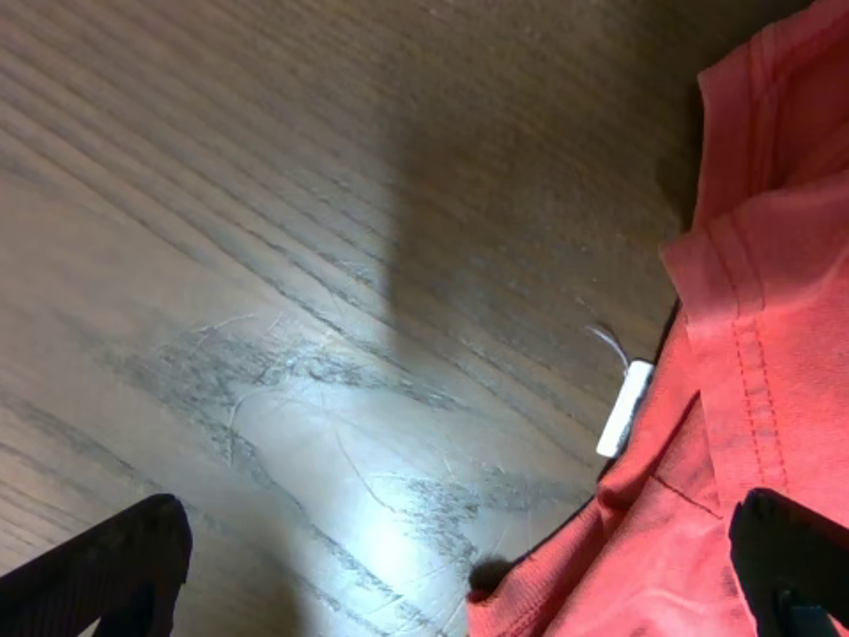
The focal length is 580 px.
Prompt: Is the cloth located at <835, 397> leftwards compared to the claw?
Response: No

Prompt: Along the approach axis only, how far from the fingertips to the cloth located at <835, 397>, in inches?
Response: 2.1 in

